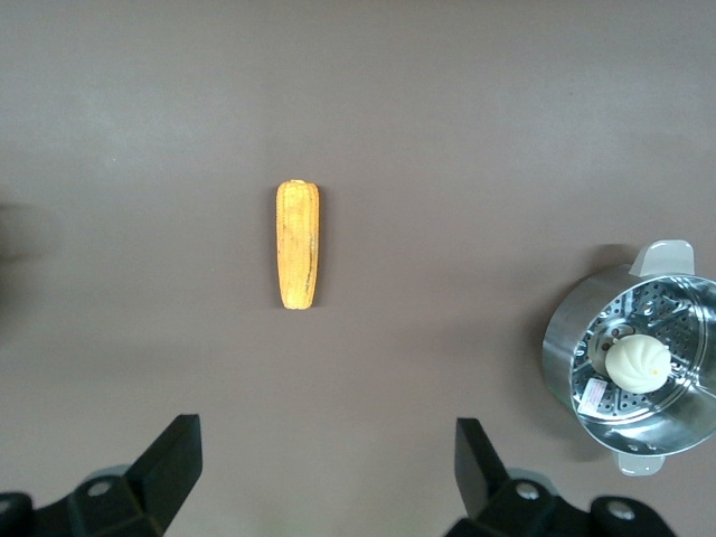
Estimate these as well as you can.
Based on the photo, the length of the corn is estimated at 15.4 cm.
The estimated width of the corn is 4.7 cm.
